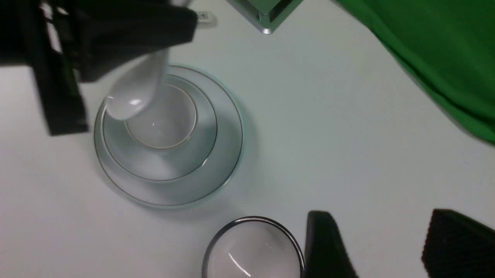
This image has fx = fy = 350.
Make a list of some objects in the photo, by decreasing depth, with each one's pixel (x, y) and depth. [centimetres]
small white plastic object: [205, 18], 48.7 cm
green cloth: [448, 46], 48.0 cm

